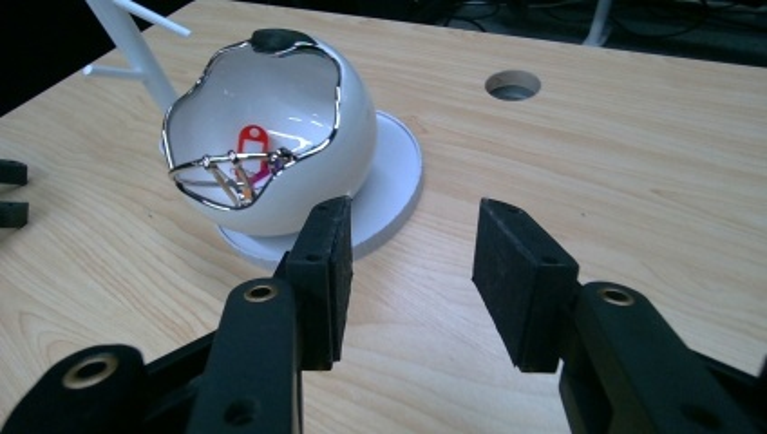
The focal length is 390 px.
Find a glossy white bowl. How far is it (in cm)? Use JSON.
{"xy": [277, 87], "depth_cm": 28.4}
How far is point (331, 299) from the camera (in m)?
0.079
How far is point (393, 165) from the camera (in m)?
0.303
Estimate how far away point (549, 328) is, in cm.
7.8
